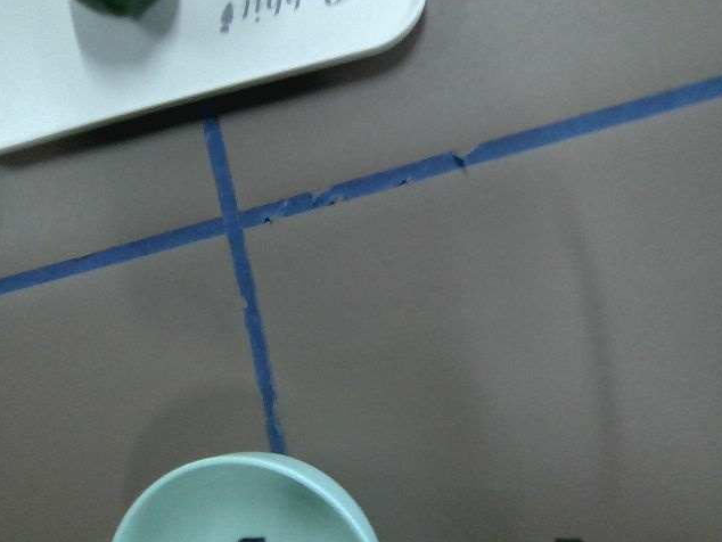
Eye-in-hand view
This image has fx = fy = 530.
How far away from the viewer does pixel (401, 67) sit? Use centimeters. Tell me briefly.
The camera sees pixel (401, 67) at a depth of 27.8 centimeters.
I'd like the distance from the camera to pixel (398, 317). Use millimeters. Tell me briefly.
In this image, the depth of pixel (398, 317) is roughly 276 millimeters.
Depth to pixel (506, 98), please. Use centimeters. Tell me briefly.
In this image, the depth of pixel (506, 98) is roughly 26.7 centimeters.
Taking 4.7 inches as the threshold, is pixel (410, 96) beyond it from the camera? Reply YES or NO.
YES
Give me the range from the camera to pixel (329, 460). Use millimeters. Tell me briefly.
In camera coordinates, pixel (329, 460) has a depth of 282 millimeters.
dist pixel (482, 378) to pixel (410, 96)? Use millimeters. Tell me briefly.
A string stretched from pixel (482, 378) to pixel (410, 96) would measure 151 millimeters.
